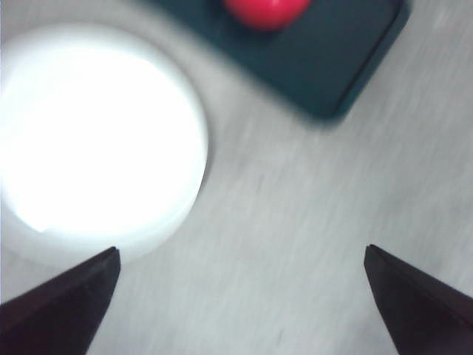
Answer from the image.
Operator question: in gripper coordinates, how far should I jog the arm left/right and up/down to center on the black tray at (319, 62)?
right 72mm, then up 58mm

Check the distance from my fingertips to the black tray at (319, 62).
245mm

